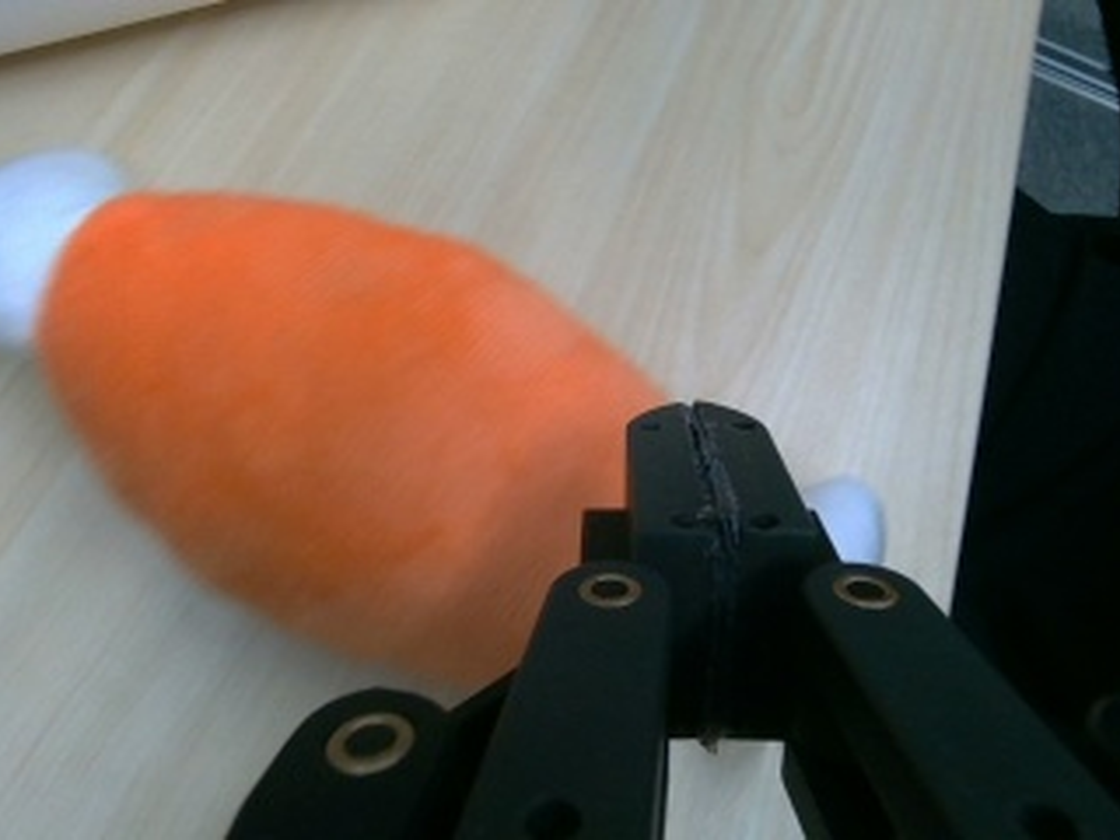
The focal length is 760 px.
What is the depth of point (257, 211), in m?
0.145
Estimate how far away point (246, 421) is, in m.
0.132
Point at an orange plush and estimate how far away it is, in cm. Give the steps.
Location: (334, 435)
Edge pixels: (151, 523), (357, 215)
Apparent size = √((357 - 151)² + (523 - 215)²) = 371 px
Physical size ≈ 6.9 cm
Distance from the camera = focal length · physical size / apparent size = 760 · 6.9 / 371 = 14.1 cm
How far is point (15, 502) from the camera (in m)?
0.151
